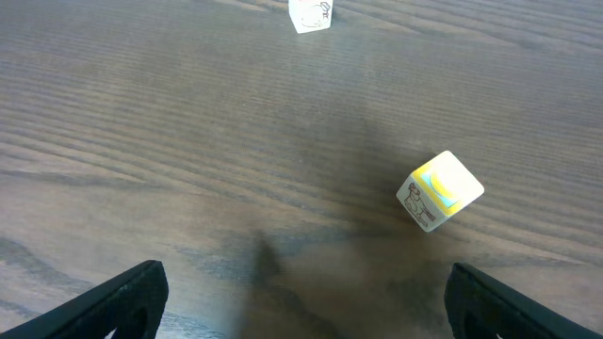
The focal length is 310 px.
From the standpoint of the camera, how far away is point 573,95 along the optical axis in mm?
235

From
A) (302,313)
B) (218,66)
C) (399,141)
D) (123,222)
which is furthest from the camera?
(218,66)

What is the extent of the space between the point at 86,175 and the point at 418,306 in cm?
21.9

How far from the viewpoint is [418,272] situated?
17.4 cm

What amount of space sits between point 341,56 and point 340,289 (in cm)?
17.9

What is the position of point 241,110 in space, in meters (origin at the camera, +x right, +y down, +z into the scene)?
(-0.045, -0.043, 0.224)

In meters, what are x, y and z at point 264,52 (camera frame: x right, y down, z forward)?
(-0.032, -0.097, 0.251)

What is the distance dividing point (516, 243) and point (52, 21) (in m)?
0.40

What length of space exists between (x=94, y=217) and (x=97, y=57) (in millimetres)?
139

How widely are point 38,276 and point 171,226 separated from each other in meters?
0.07

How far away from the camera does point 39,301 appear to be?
0.17 meters

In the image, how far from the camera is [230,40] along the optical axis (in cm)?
25.7

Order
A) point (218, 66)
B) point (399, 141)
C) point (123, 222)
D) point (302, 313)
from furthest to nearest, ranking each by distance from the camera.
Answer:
point (218, 66) > point (399, 141) > point (123, 222) > point (302, 313)

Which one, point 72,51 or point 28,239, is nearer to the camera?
point 28,239

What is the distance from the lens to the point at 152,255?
0.18m

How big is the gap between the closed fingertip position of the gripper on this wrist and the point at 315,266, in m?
0.08

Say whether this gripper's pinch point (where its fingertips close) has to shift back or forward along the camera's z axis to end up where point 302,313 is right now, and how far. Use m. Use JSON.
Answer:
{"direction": "forward", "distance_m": 0.069}

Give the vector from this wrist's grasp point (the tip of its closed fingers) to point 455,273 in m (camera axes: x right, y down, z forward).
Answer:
(0.046, -0.003, -0.006)

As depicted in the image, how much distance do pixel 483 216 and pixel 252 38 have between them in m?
0.22

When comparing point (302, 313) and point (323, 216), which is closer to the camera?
point (302, 313)

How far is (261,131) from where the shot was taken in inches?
8.49

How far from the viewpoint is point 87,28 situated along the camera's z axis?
0.26m

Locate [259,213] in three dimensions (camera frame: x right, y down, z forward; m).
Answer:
(-0.027, 0.027, 0.189)

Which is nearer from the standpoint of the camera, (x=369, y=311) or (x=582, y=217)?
(x=369, y=311)

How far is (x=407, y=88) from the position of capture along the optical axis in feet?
0.77

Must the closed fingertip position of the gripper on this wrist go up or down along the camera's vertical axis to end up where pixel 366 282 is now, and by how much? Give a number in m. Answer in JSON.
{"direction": "down", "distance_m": 0.030}

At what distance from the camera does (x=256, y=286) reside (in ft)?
0.56
